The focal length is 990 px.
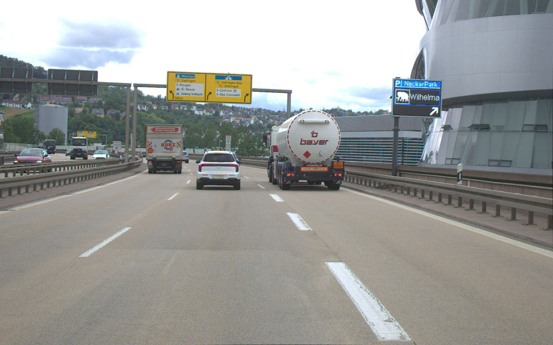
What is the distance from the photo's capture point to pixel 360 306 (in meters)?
9.94

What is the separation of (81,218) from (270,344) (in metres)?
14.8

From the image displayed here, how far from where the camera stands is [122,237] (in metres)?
17.5

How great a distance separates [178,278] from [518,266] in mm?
4768

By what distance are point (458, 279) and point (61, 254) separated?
5.95 meters

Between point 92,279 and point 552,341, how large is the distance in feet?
18.7

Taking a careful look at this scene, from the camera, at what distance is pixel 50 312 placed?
9278 mm

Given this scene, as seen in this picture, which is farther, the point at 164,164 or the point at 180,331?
the point at 164,164

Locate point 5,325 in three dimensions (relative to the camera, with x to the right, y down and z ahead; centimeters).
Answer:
(-236, 136, 864)

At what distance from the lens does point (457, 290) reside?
11.2 m

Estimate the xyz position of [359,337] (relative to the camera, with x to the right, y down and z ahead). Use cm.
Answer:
(71, 141, 827)

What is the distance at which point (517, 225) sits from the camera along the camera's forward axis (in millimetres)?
20420

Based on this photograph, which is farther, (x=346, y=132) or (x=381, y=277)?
(x=346, y=132)

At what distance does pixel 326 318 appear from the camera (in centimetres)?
922

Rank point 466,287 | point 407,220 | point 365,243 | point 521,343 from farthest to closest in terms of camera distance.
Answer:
point 407,220
point 365,243
point 466,287
point 521,343

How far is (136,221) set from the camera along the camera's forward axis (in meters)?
21.5

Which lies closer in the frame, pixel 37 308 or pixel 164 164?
pixel 37 308

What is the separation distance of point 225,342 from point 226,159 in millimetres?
32686

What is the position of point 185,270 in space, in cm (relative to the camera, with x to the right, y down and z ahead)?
(-116, 131, 1276)

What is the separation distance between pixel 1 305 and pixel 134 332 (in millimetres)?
2026

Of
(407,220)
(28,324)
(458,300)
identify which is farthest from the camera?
(407,220)

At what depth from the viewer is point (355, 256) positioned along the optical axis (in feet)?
48.5

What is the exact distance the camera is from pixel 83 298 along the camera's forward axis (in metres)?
10.3
